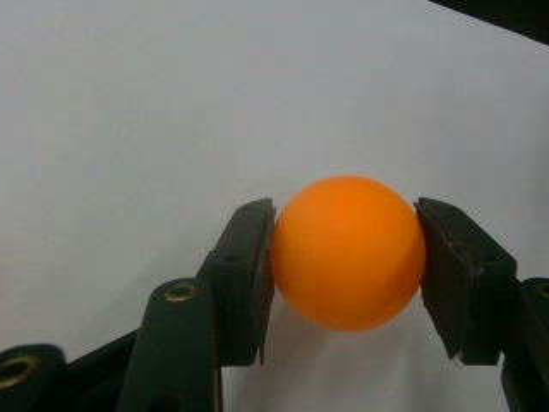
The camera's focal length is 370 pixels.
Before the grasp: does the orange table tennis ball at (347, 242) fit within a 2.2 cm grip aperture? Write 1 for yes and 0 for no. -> 0
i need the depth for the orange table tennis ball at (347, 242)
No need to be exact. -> Its depth is about 0.07 m.
